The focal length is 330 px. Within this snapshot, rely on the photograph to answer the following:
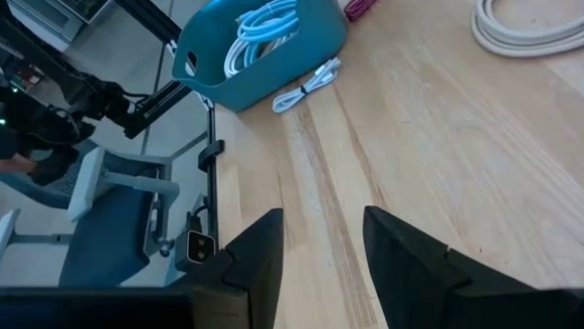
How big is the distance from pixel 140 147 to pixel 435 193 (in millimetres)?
3045

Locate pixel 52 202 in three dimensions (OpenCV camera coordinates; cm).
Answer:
(-102.1, 16.3, 137.0)

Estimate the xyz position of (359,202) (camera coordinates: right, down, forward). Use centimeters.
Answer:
(7.2, 4.1, 35.1)

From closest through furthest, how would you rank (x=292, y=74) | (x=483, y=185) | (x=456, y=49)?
(x=483, y=185) < (x=456, y=49) < (x=292, y=74)

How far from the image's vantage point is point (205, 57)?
59.9 cm

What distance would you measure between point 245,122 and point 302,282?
0.297 m

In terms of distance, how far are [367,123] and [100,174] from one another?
0.967m

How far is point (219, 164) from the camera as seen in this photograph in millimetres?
537

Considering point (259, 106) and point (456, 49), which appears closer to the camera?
point (456, 49)

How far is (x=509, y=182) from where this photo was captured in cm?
27.5

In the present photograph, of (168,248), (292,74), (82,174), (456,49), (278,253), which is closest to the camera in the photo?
(278,253)

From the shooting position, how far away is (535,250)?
24.4 cm

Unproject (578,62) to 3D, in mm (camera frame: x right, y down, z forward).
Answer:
(255, -90, 288)

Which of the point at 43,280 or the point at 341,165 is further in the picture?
the point at 43,280

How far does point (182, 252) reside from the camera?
15.82 inches

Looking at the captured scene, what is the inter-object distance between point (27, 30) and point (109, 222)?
894 millimetres

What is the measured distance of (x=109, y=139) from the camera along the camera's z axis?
10.174 feet

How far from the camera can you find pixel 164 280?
166.9 cm

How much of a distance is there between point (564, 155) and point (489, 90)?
3.74 inches

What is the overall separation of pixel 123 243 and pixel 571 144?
50.36 inches

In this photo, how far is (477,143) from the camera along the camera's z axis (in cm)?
30.6

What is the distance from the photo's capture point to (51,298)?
3.5 centimetres

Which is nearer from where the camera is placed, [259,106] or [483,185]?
[483,185]
